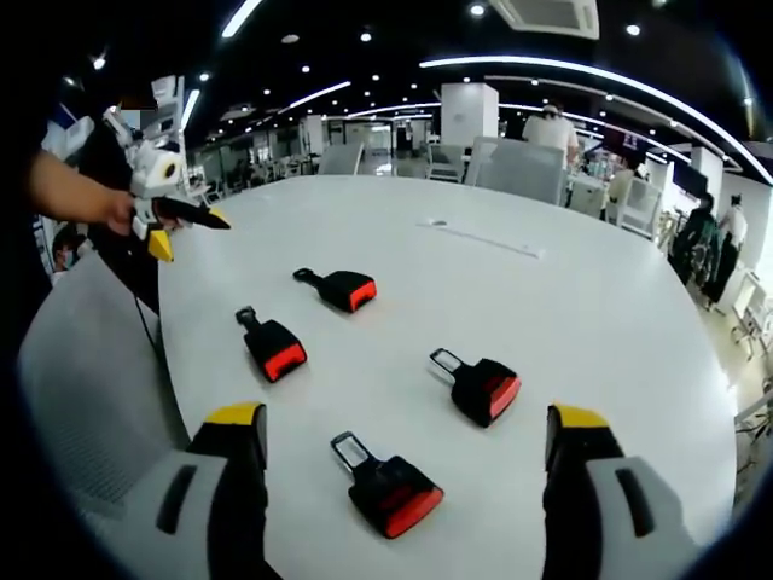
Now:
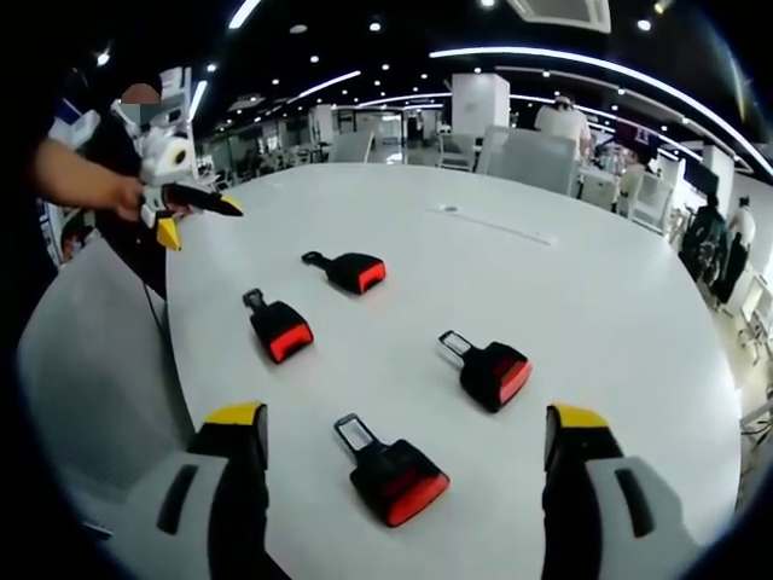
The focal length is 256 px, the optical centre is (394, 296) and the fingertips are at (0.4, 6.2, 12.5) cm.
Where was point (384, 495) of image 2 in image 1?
[381, 508]
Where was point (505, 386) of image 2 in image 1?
[495, 401]
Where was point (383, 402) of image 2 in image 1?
[378, 419]
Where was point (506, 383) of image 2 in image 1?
[496, 399]
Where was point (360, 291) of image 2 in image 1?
[351, 310]
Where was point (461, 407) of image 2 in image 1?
[454, 423]
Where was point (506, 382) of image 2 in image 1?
[496, 398]
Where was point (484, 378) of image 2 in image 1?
[475, 395]
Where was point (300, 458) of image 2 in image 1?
[298, 473]
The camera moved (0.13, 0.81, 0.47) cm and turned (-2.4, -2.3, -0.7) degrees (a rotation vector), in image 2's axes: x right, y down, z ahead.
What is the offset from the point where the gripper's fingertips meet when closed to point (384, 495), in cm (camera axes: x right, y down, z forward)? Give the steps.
Same point in image 1: (381, 508)
Lens distortion: too large to triangulate
Depth: about 11.3 cm
Right of the camera: about -0.6 cm
Down from the camera: about 11.3 cm
From the fingertips = (right, down, depth) - fingertips = (-0.6, 11.3, 11.3) - (0.4, 6.2, 12.5) = (-1.0, 5.1, -1.2) cm
If I closed now, would that point be between the fingertips? no
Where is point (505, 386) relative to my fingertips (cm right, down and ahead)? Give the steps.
Same point in image 1: (495, 401)
Lens distortion: too large to triangulate
Depth: about 16.8 cm
Right of the camera: about 8.1 cm
Down from the camera: about 6.6 cm
From the fingertips = (right, down, depth) - fingertips = (8.1, 6.6, 16.8) - (0.4, 6.2, 12.5) = (7.7, 0.4, 4.3) cm
If I closed now, would that point be between the fingertips? no
